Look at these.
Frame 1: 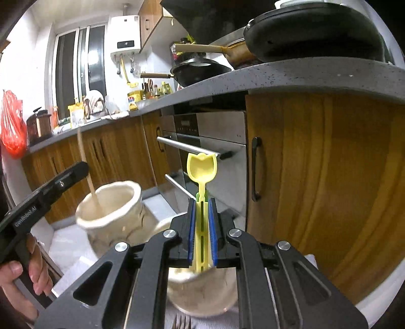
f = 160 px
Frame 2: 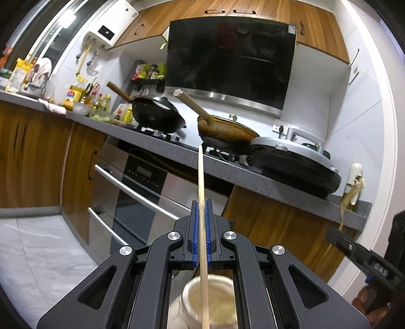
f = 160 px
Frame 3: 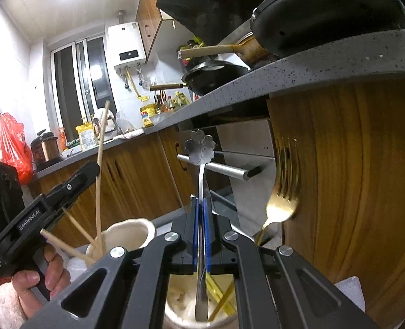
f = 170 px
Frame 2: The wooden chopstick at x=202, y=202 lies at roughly 12.5 cm from the camera.
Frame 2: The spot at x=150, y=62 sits 121.0 cm from the camera.
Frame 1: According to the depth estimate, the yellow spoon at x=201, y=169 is 14.7 cm from the camera.
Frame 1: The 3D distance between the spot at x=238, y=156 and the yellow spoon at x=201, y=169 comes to 24.0 cm.
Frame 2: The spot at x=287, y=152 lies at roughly 31.9 cm from the camera.
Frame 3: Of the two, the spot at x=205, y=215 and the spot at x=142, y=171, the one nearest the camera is the spot at x=205, y=215.
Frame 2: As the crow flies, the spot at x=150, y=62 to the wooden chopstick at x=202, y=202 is 160.0 cm.
